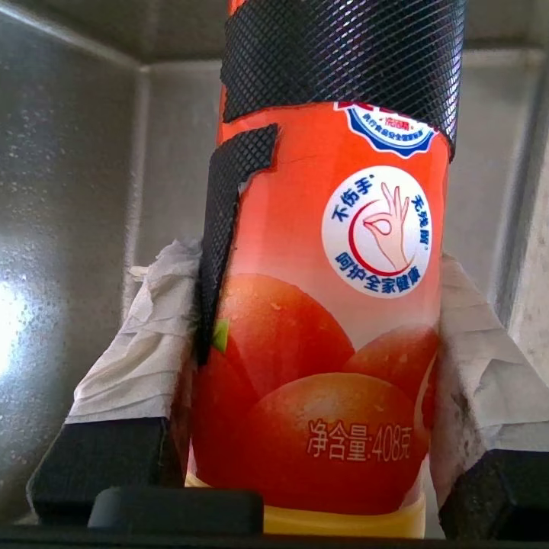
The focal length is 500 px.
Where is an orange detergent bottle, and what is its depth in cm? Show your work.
Location: (311, 402)
Opposite edges: (217, 310), (436, 327)
Size in pixels = √((436 - 217)² + (327 - 310)²) = 220 px
True size ≈ 4.6 cm
Depth = focal length × true size / size in pixels = 500 × 4.6 / 220 = 10.5 cm
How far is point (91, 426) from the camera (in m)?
0.08
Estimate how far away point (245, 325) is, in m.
0.10
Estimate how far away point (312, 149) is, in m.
0.10
